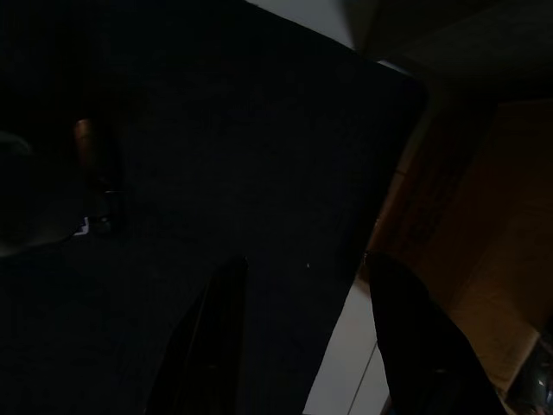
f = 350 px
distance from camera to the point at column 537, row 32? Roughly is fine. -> Approx. 35 cm.
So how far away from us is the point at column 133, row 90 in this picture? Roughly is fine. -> Approx. 56 cm.
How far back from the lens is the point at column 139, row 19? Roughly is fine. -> Approx. 54 cm.
